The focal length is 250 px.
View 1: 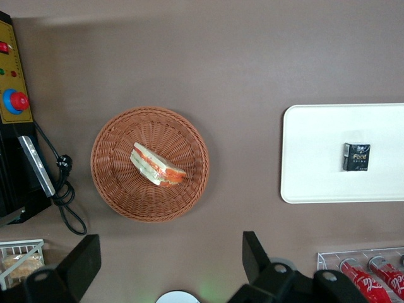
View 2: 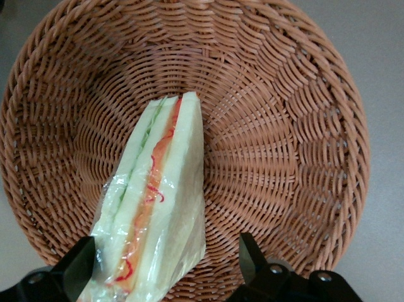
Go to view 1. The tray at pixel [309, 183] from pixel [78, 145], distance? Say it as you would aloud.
sixty-three centimetres
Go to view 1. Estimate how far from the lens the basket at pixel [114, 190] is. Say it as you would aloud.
sixty-four centimetres
